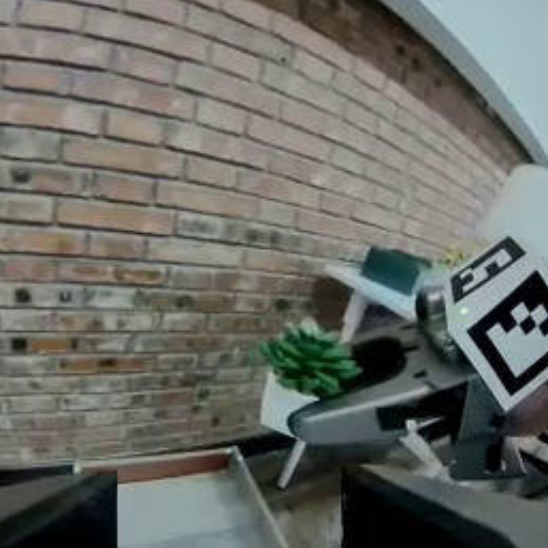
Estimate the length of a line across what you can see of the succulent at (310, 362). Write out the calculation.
Physical size ≈ 5.6 cm
Edges: (278, 383), (342, 342)
Size in pixels = √((342 - 278)² + (383 - 342)²) = 76 px
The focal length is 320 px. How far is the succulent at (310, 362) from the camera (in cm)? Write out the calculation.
Distance = focal length × physical size / size in pixels = 320 × 5.6 / 76 = 23.6 cm
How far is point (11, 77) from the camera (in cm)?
42.8
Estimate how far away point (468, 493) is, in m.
0.058
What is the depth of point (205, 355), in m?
0.867
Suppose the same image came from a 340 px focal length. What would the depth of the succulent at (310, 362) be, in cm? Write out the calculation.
Distance = focal length × physical size / size in pixels = 340 × 5.6 / 76 = 25.1 cm
